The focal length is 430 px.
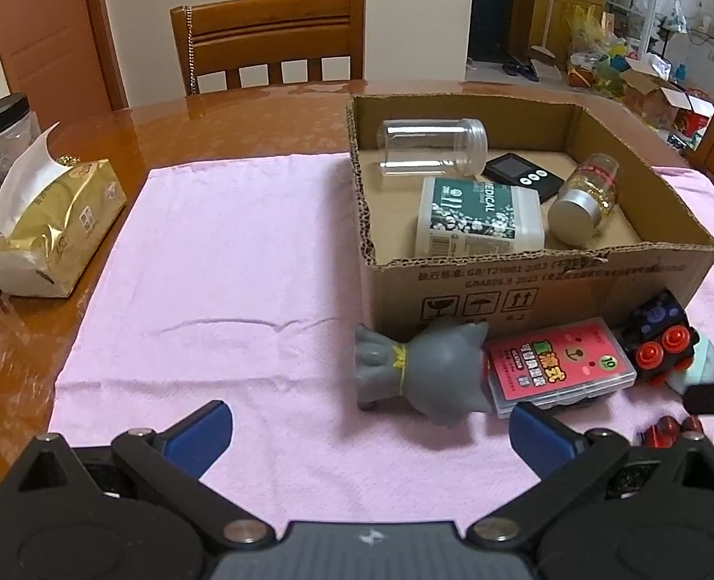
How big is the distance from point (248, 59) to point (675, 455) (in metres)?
0.902

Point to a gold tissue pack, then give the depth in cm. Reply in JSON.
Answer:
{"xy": [51, 231], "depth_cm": 28.3}

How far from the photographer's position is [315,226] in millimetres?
351

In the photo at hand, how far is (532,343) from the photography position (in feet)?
0.805

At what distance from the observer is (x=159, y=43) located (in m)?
1.729

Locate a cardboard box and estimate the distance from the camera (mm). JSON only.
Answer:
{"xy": [541, 285], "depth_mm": 225}

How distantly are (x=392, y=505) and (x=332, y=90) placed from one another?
56.1 centimetres

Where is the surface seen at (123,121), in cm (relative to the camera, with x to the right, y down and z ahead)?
(-36.7, -26.7, 56.1)

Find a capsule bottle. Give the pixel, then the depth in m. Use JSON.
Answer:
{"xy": [585, 200], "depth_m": 0.280}

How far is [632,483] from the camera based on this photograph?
0.238 ft

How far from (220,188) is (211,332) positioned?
0.588 ft

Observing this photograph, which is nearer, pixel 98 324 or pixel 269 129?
pixel 98 324

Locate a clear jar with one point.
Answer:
(430, 147)

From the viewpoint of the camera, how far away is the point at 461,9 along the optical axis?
1737 mm

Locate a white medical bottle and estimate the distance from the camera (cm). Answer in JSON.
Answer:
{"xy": [476, 217], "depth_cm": 26.4}

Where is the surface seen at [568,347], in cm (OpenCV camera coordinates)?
(12.9, 3.4, 23.6)

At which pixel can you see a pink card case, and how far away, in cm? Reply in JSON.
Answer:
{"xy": [558, 366], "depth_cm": 22.7}

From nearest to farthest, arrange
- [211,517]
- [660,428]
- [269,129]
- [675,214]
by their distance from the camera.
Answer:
1. [211,517]
2. [660,428]
3. [675,214]
4. [269,129]

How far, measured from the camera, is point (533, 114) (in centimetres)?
39.9

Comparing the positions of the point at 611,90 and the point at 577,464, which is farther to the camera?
the point at 611,90

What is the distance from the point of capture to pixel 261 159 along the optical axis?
16.99 inches

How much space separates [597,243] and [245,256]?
287 mm

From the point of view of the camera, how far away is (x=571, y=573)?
0.044 meters
